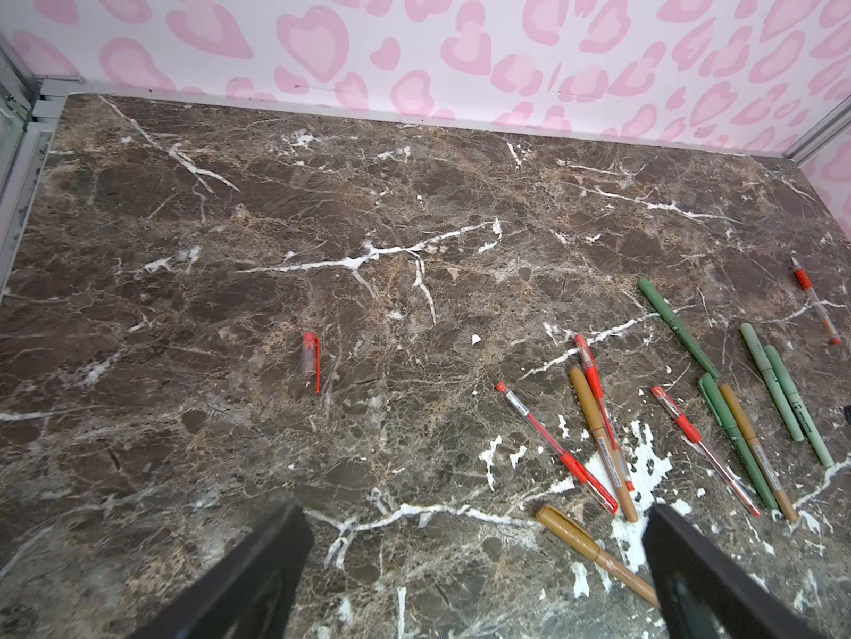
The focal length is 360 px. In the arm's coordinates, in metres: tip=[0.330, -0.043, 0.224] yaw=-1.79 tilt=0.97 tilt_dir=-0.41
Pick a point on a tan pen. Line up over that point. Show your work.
Tan pen: at (587, 400)
Spot straight below the gripper: (397, 523)
Gap right in the image: about 0.176 m
Gap up in the image: about 0.098 m
Image right, in the arm's axes = (cos(yaw), sin(yaw)) = (cos(-1.79), sin(-1.79)) = (-0.217, -0.976)
Image up, in the arm's axes = (-sin(yaw), cos(yaw)) = (0.976, -0.217)
Move = gap right * image right + gap up * image up = 0.176 * (-0.217, -0.976) + 0.098 * (0.976, -0.217) = (0.057, -0.193) m
Goal = tip + move = (0.330, -0.043) + (0.057, -0.193) = (0.387, -0.236) m
Distance to move = sqrt(0.057^2 + (-0.193)^2) = 0.201 m
Lined up before the move (within 0.02 m)? 0.201 >= 0.02, so no
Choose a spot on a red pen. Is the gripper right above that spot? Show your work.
Red pen: at (580, 471)
Spot straight below the gripper: (397, 523)
Gap right in the image: about 0.159 m
Gap up in the image: about 0.035 m
Image right, in the arm's axes = (cos(yaw), sin(yaw)) = (cos(-1.79), sin(-1.79)) = (-0.217, -0.976)
Image up, in the arm's axes = (-sin(yaw), cos(yaw)) = (0.976, -0.217)
Move = gap right * image right + gap up * image up = 0.159 * (-0.217, -0.976) + 0.035 * (0.976, -0.217) = (0.000, -0.163) m
Goal = tip + move = (0.330, -0.043) + (0.000, -0.163) = (0.330, -0.206) m
Distance to move = sqrt(0.000^2 + (-0.163)^2) = 0.163 m
Lined up (within 0.02 m)? 0.163 >= 0.02, so no
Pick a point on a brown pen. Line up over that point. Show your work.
Brown pen: at (747, 429)
Spot straight below the gripper: (397, 523)
Gap right in the image: about 0.372 m
Gap up in the image: about 0.079 m
Image right, in the arm's axes = (cos(yaw), sin(yaw)) = (cos(-1.79), sin(-1.79)) = (-0.217, -0.976)
Image up, in the arm's axes = (-sin(yaw), cos(yaw)) = (0.976, -0.217)
Move = gap right * image right + gap up * image up = 0.372 * (-0.217, -0.976) + 0.079 * (0.976, -0.217) = (-0.004, -0.380) m
Goal = tip + move = (0.330, -0.043) + (-0.004, -0.380) = (0.326, -0.423) m
Distance to move = sqrt((-0.004)^2 + (-0.380)^2) = 0.380 m
Lined up before the move (within 0.02 m)? 0.380 >= 0.02, so no
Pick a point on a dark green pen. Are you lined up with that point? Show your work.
Dark green pen: at (647, 289)
Spot straight below the gripper: (397, 523)
Gap right in the image: about 0.285 m
Gap up in the image: about 0.235 m
Image right, in the arm's axes = (cos(yaw), sin(yaw)) = (cos(-1.79), sin(-1.79)) = (-0.217, -0.976)
Image up, in the arm's axes = (-sin(yaw), cos(yaw)) = (0.976, -0.217)
Move = gap right * image right + gap up * image up = 0.285 * (-0.217, -0.976) + 0.235 * (0.976, -0.217) = (0.168, -0.329) m
Goal = tip + move = (0.330, -0.043) + (0.168, -0.329) = (0.498, -0.372) m
Distance to move = sqrt(0.168^2 + (-0.329)^2) = 0.369 m
Lined up (within 0.02 m)? 0.369 >= 0.02, so no
